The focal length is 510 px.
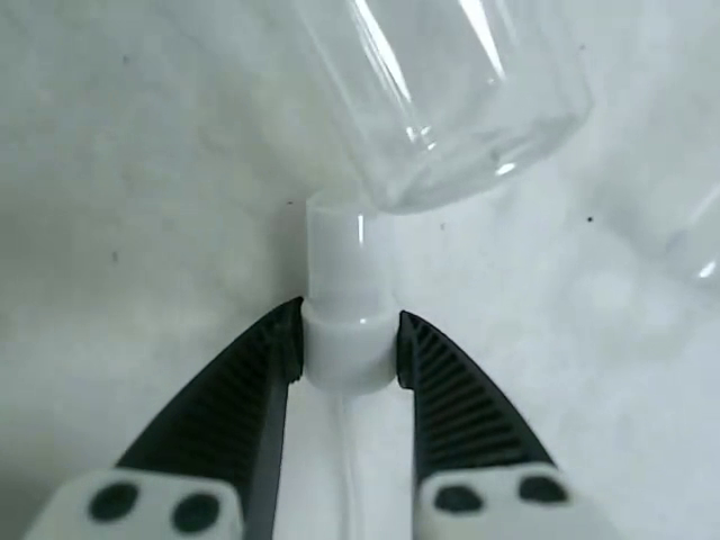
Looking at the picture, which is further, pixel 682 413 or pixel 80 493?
pixel 682 413

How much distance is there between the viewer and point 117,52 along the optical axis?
11.1 centimetres

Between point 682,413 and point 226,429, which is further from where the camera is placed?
point 682,413

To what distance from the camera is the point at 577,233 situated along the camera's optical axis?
12.8 centimetres

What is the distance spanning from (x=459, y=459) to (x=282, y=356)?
1.93 inches

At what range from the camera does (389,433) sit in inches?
5.70

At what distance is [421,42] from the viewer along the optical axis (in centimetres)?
11.5

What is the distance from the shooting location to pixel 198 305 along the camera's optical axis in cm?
12.9

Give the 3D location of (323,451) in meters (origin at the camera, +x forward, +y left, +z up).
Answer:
(0.145, 0.013, -0.052)

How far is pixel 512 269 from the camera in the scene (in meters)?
0.130

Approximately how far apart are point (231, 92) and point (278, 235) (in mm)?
34

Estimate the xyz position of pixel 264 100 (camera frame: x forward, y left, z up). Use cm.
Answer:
(11.6, 2.4, 3.9)

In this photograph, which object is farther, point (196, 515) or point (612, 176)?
point (612, 176)

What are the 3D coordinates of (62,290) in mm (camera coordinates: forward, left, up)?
(126, 76, -5)

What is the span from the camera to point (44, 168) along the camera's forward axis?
0.117 metres

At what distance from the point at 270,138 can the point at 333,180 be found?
0.017 m

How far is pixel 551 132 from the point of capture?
0.400 feet

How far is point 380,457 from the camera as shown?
0.147m

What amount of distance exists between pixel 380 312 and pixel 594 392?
6.8cm

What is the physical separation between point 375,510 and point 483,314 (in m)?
0.068

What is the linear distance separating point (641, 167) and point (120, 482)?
12.8cm
